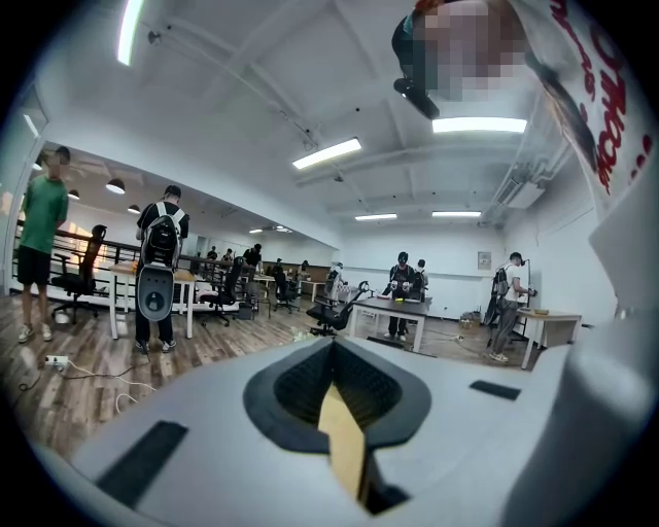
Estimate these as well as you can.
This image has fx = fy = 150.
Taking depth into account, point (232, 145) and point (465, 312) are 723 cm apart.
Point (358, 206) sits 466 cm from the camera.
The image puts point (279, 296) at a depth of 343 cm.
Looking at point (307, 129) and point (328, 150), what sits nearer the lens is point (328, 150).
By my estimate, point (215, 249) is 468 cm from the camera.
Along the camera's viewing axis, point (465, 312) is 364 cm out.
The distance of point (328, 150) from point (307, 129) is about 104 cm.
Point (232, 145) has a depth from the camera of 236 cm.
